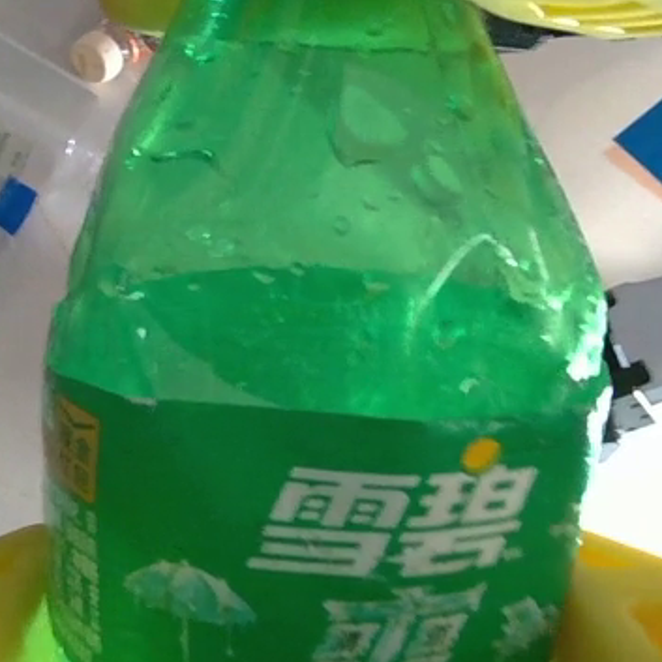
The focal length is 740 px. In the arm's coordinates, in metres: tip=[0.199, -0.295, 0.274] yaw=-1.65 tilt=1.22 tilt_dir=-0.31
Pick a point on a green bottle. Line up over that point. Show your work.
Green bottle: at (327, 396)
Going straight down, the gripper lands at: (292, 566)
Error right in the picture ~ -0.023 m, after correcting for the viewing angle (in raw pixels, the point is right of the landing spot)
Error up in the picture ~ -0.005 m, after correcting for the viewing angle (in raw pixels, the point is above the landing spot)
Picture right, in the arm's axes = (cos(yaw), sin(yaw)) = (cos(-1.65), sin(-1.65)) = (-0.079, -0.997)
Picture up, in the arm's axes = (-sin(yaw), cos(yaw)) = (0.997, -0.079)
Move = error right * picture right + error up * picture up = -0.023 * (-0.079, -0.997) + (-0.005) * (0.997, -0.079) = (-0.003, 0.023) m
Goal = tip + move = (0.199, -0.295) + (-0.003, 0.023) = (0.196, -0.272) m
Distance to move = sqrt((-0.003)**2 + 0.023**2) = 0.023 m
Already lined up (within 0.02 m)? 0.023 >= 0.02, so no
